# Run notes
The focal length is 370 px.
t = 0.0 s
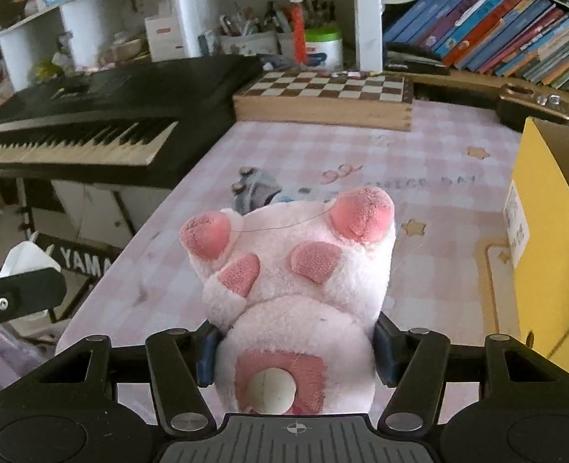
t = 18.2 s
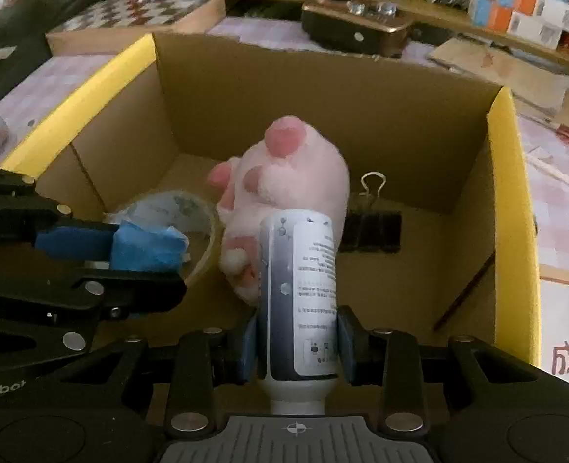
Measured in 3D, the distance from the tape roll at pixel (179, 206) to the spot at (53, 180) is 82 millimetres.
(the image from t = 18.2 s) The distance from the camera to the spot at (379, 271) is 236 millimetres.
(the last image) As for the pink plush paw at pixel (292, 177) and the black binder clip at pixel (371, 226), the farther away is the black binder clip.
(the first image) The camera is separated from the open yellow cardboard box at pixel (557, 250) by 200 millimetres.
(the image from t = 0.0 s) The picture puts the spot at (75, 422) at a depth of 52 millimetres.
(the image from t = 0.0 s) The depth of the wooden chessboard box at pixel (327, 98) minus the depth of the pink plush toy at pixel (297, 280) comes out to 415 millimetres.
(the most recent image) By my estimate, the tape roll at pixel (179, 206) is 224 millimetres from the camera.
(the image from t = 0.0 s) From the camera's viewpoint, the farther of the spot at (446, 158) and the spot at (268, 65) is the spot at (268, 65).
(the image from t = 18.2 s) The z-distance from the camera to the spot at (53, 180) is 178 millimetres.
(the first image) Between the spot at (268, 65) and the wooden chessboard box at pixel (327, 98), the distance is 295 millimetres.
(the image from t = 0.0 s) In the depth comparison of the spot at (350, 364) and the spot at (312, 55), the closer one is the spot at (350, 364).
